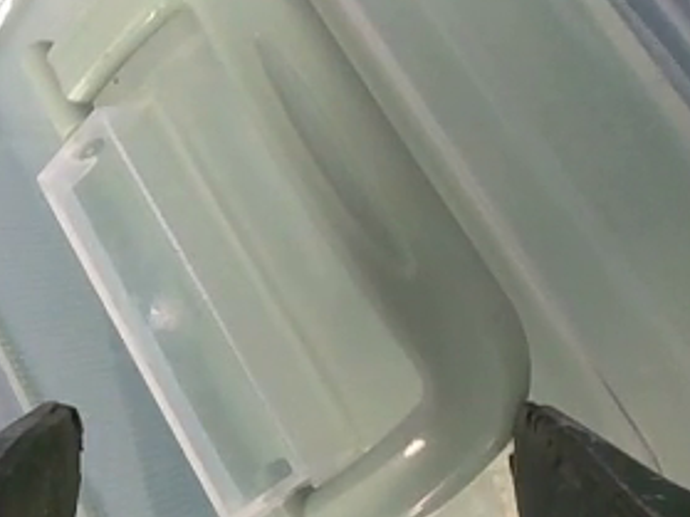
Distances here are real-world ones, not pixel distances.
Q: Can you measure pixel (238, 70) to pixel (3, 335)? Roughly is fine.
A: Roughly 9 cm.
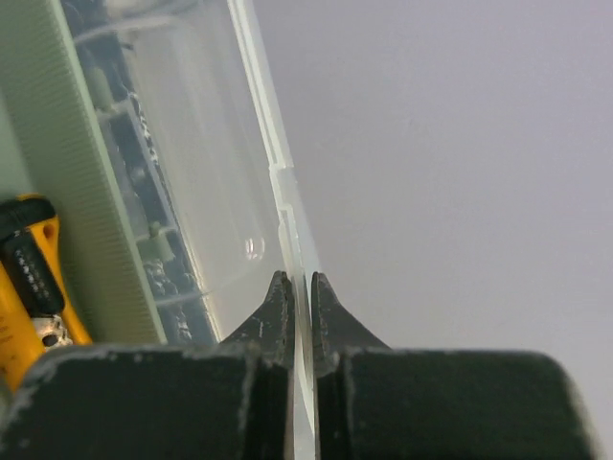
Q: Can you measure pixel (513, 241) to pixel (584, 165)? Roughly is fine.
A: Roughly 12 cm.
